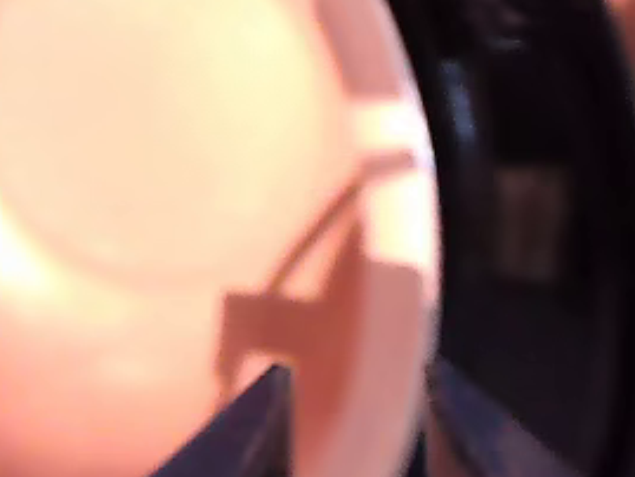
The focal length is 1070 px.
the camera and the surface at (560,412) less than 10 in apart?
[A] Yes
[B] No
[A] Yes
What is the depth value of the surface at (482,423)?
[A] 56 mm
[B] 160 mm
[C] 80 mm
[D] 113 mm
[D] 113 mm
